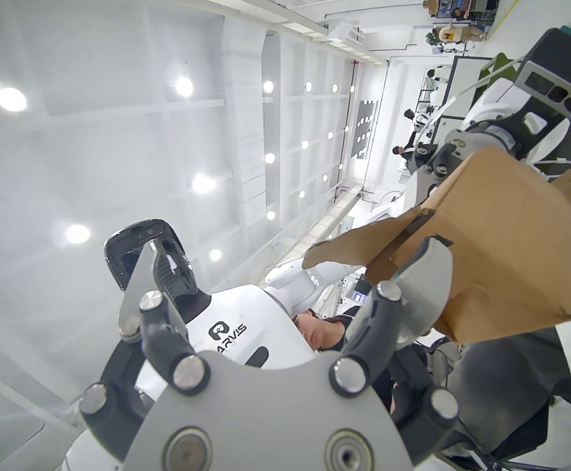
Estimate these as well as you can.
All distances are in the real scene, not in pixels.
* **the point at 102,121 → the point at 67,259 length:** 2.03 metres
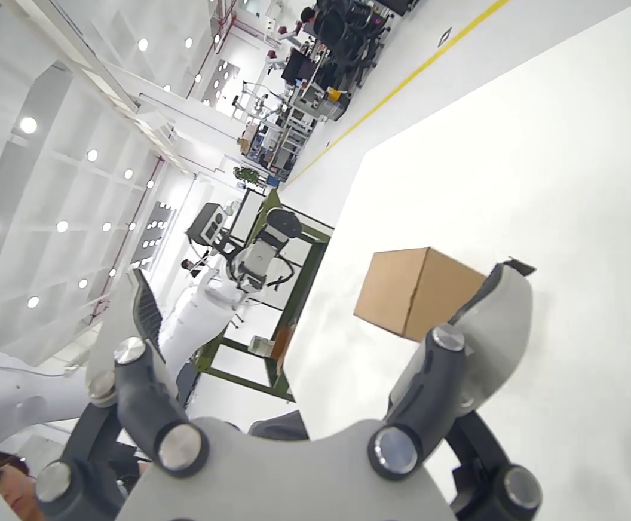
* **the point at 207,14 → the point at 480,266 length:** 8.16 metres
